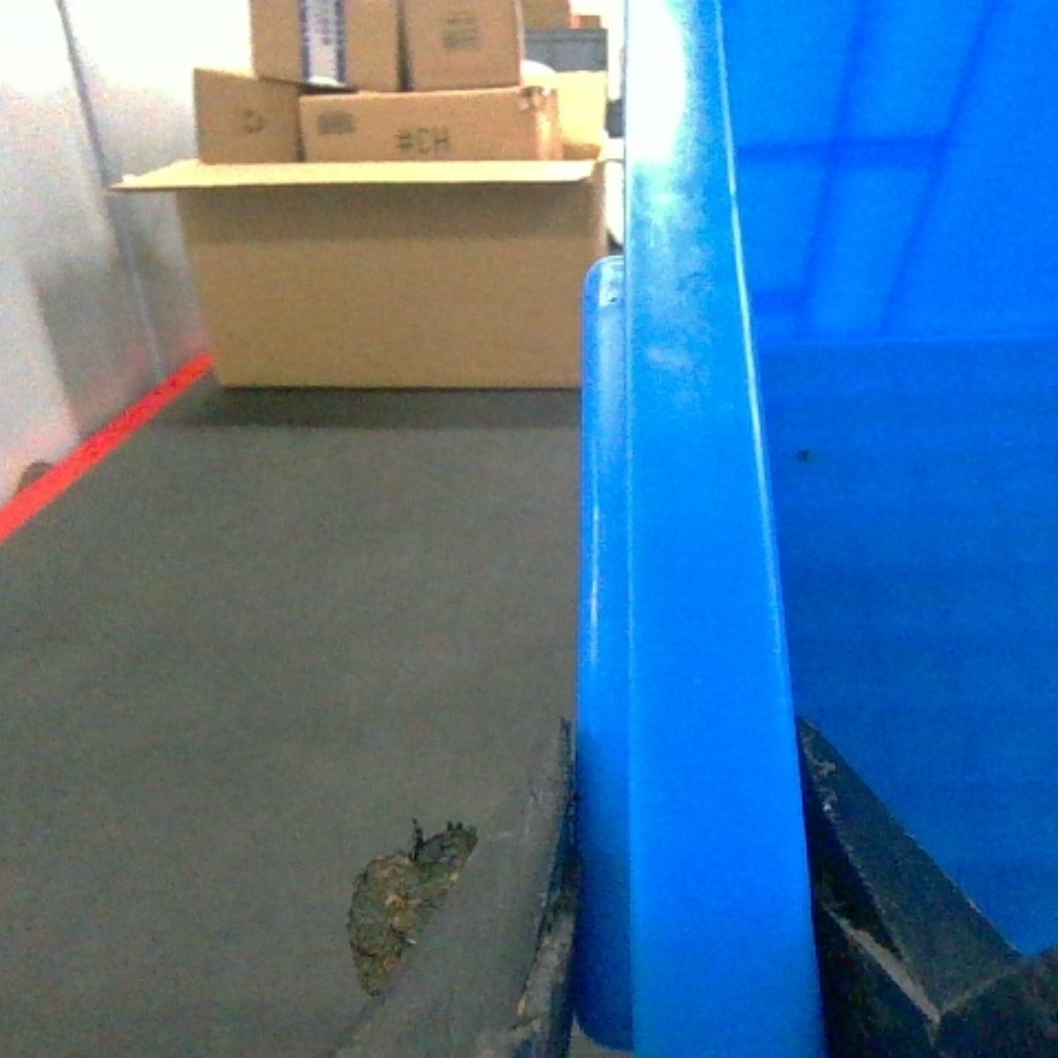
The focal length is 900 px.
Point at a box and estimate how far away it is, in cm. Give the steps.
Pixel: (314, 42)
Opposite edges: (252, 46), (400, 46)
Size in pixels = 400 − 252 = 148 px
Physical size ≈ 15.5 cm
Distance from the camera = focal length × physical size / size in pixels = 900 × 15.5 / 148 = 94.3 cm
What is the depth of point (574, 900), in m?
0.079
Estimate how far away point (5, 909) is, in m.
0.437
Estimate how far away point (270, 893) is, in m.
0.443
